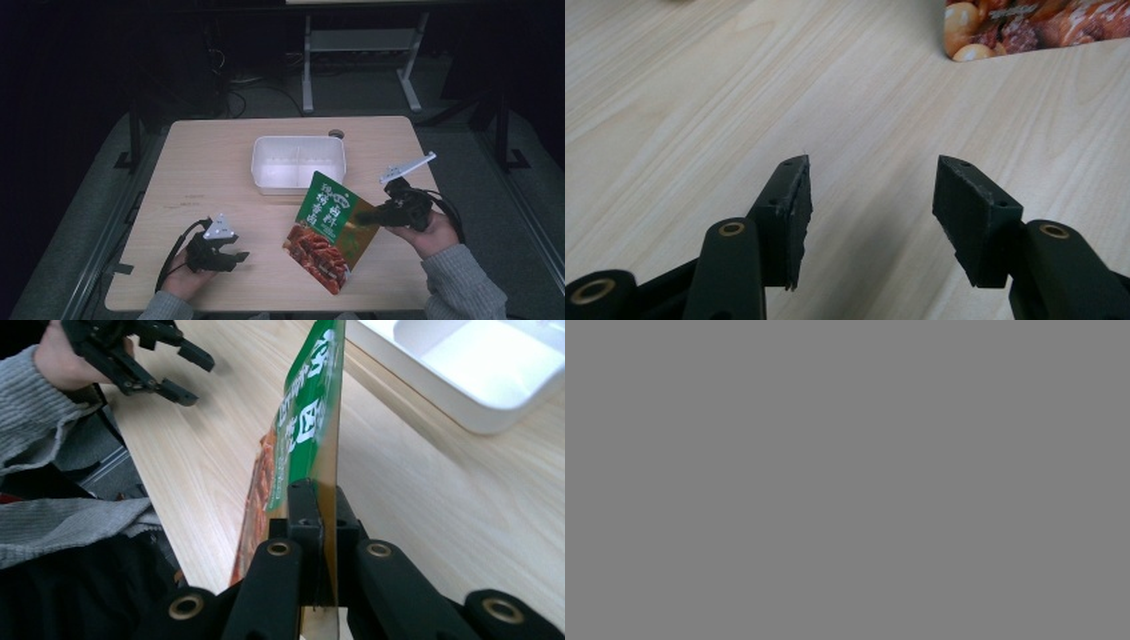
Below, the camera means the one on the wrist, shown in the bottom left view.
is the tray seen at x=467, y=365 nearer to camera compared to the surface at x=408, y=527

No

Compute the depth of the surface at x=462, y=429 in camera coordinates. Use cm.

About 24.9 centimeters

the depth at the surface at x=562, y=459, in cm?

About 21.8 centimeters

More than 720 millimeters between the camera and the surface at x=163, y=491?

No

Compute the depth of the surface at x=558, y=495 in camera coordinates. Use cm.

About 21.0 centimeters

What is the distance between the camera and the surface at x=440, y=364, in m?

About 0.276 meters

